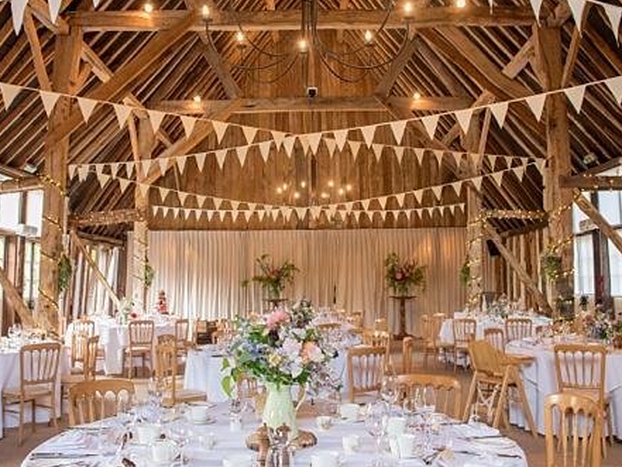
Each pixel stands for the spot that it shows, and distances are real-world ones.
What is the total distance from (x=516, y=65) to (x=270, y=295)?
30.3ft

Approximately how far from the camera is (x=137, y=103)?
39.0 feet

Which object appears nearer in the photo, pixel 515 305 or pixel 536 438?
pixel 536 438

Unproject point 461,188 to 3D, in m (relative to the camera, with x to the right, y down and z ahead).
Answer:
(3.83, -1.16, 16.40)

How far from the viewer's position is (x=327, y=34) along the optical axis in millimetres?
16225

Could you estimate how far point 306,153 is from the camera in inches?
647

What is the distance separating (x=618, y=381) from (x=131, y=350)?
21.3 ft

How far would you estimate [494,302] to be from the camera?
40.4 feet

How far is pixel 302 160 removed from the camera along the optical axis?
1696 cm

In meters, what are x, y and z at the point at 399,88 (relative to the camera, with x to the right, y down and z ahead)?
(2.13, -3.49, 15.33)

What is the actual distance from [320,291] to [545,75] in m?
9.86

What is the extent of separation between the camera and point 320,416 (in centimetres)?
351

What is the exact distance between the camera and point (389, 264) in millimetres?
16689

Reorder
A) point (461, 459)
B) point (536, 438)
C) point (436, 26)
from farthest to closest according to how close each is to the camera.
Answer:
1. point (436, 26)
2. point (536, 438)
3. point (461, 459)

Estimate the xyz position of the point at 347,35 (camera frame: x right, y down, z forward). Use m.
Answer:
(0.93, -5.02, 16.17)

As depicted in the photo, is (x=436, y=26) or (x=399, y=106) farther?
(x=399, y=106)

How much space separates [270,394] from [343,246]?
14.1m

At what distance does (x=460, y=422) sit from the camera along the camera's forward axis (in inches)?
138

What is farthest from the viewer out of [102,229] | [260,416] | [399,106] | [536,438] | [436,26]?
[102,229]

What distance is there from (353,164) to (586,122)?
707 centimetres

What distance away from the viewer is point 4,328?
469 inches

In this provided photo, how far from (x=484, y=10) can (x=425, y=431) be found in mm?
7244

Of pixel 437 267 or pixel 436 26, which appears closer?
pixel 436 26
